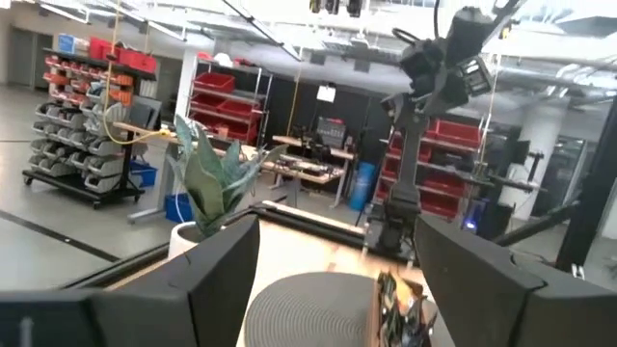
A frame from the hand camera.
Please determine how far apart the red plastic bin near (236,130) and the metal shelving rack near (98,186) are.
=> about 238.2 centimetres
